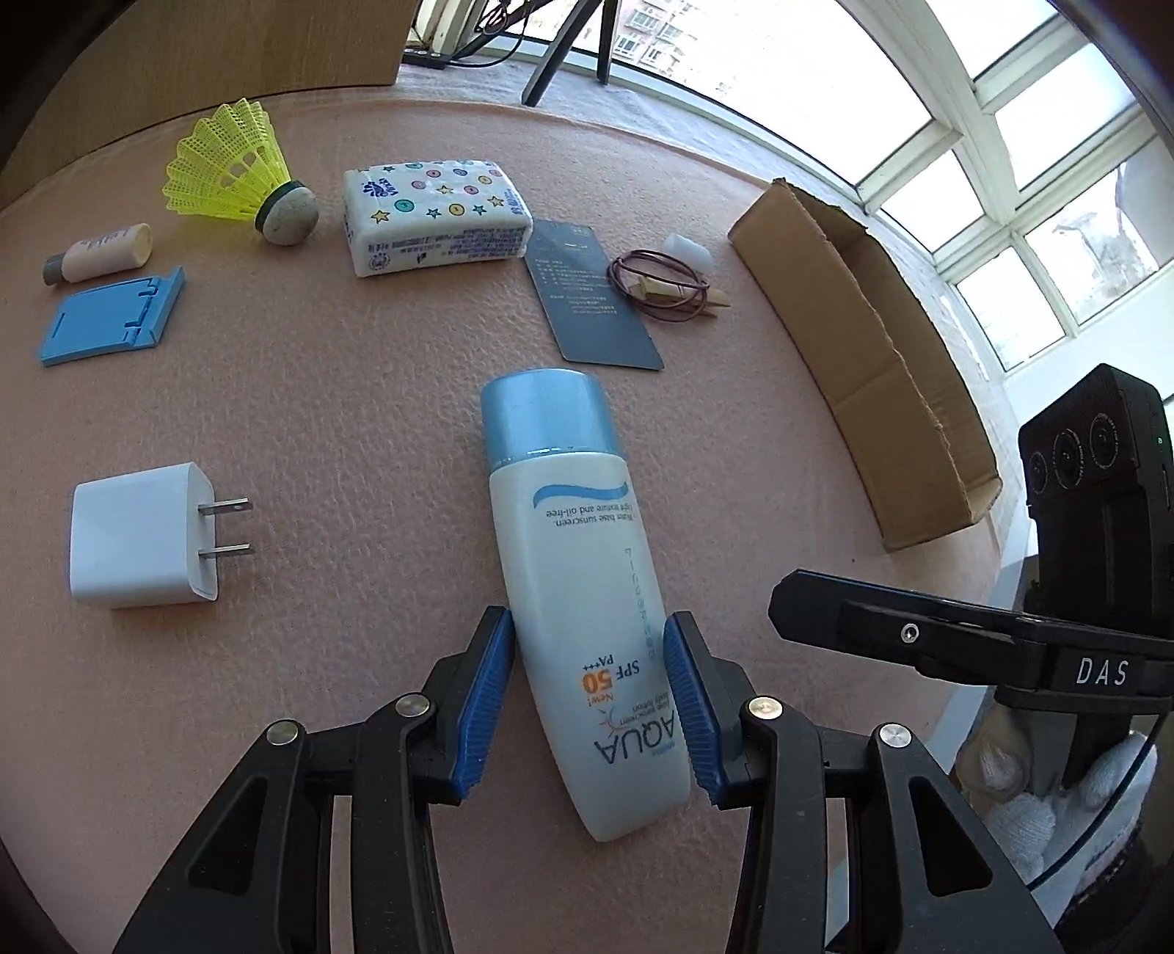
the sunscreen bottle breadth - 41 millimetres.
the bench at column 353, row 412 observed depth - 131 millimetres.
camera proximity the patterned tissue pack vs the dark card - The patterned tissue pack.
